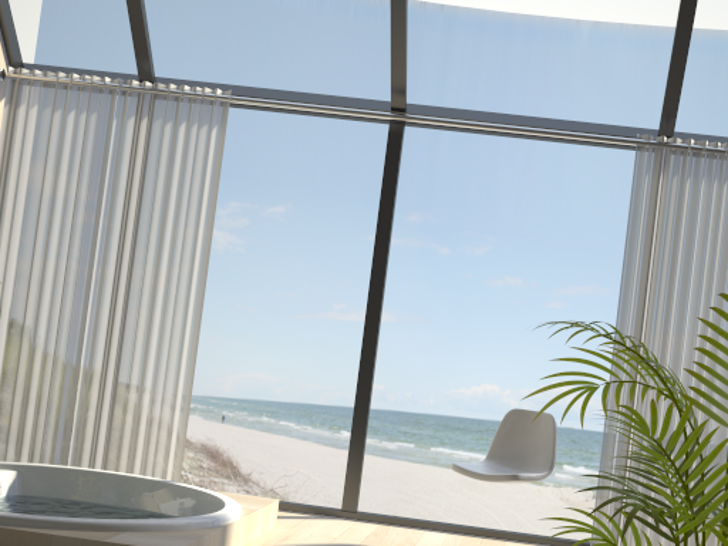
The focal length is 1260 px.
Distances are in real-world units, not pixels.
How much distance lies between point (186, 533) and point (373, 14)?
13020 mm

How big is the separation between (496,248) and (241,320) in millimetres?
3492

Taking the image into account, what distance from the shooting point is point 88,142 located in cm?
665

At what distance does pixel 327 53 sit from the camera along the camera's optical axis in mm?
16791

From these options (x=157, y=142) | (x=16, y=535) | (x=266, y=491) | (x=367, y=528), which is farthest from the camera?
(x=266, y=491)

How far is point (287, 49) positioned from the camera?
16.7m

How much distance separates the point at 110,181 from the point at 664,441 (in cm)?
312

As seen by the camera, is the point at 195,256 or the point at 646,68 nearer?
the point at 195,256

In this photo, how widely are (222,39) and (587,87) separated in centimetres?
483

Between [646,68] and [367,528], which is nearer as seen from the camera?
[367,528]

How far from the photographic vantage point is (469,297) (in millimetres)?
16671

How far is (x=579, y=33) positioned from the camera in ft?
54.9

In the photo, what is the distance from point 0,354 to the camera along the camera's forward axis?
6.65 m

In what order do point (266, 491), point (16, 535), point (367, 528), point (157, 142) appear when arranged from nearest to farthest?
point (16, 535)
point (367, 528)
point (157, 142)
point (266, 491)

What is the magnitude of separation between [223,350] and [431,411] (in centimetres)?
283

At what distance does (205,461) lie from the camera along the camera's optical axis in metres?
16.3

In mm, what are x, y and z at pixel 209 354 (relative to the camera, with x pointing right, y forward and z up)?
(-1972, 16364, -1054)

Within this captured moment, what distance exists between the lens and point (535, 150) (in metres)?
16.7

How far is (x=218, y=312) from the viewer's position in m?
16.4

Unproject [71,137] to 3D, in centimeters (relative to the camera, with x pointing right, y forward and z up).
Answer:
(-151, 669, 70)

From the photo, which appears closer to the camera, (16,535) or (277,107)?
(16,535)

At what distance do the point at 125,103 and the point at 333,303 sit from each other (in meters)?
10.2

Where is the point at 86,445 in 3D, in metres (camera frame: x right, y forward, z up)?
(-1.41, 6.53, -0.88)
